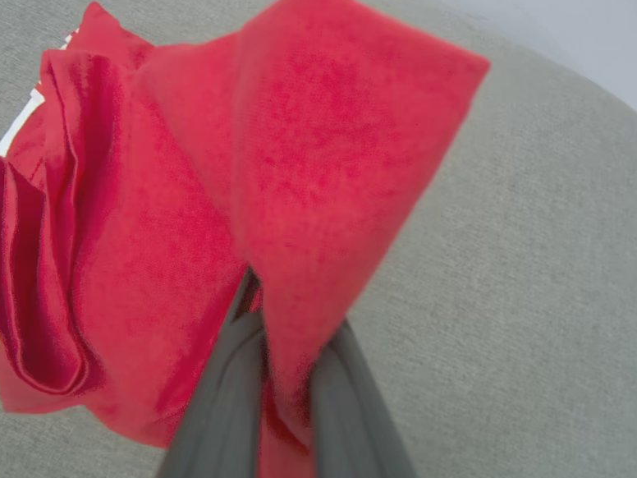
Depth to the spot at pixel column 399, row 394, please.
Approximately 21.4 centimeters.
I'd like to know how much farther the spot at pixel column 512, row 200 is than the spot at pixel column 33, row 224 from where the camera is.
15.2 centimeters more distance.
The spot at pixel column 2, row 22 is how far from the camera?
It's about 21.3 centimeters away.
Please report the distance between the lens and the spot at pixel column 442, row 16.
That's 33.0 centimeters.
